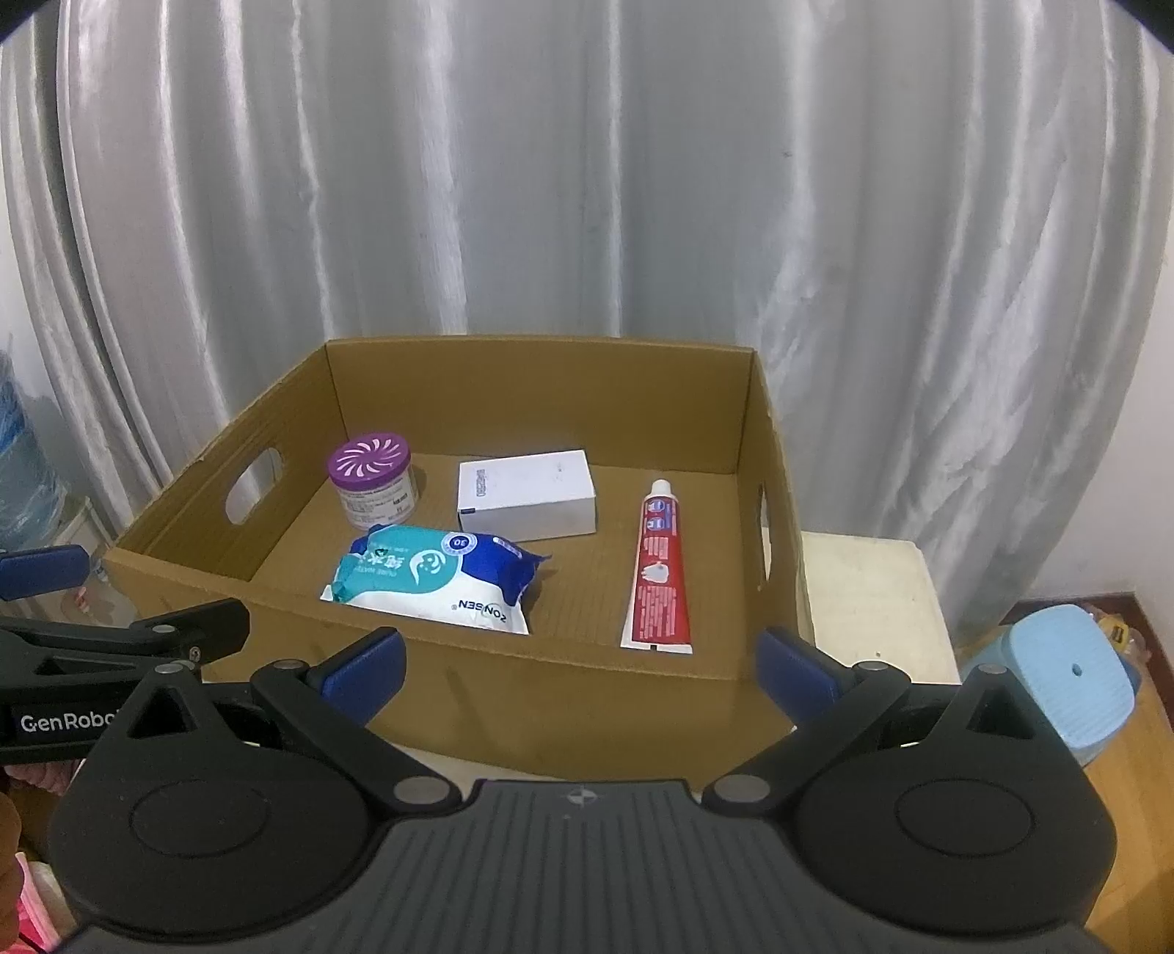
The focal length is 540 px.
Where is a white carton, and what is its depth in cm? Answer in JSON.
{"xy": [525, 492], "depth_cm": 36.0}
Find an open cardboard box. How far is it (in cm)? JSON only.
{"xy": [514, 705], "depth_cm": 19.4}
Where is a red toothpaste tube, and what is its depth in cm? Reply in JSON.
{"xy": [659, 569], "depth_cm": 32.4}
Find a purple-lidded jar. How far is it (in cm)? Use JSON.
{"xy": [373, 483], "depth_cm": 35.1}
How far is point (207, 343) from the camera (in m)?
0.504
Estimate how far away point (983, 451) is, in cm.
55.9
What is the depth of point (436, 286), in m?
0.506
